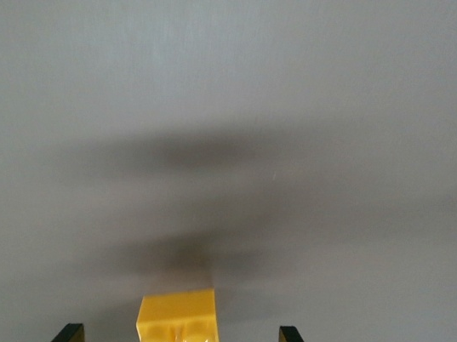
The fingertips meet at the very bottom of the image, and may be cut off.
Q: Gripper aimed at the yellow block at pixel column 179, row 329, within 0.9 in? Reply YES or NO.
A: NO
Q: How far is the yellow block at pixel column 179, row 329 beyond where the jaws currently end, along the gripper axis?
A: Counting only the direction the gripper points, the yellow block at pixel column 179, row 329 is ahead of the jaw tips by 3.6 in.
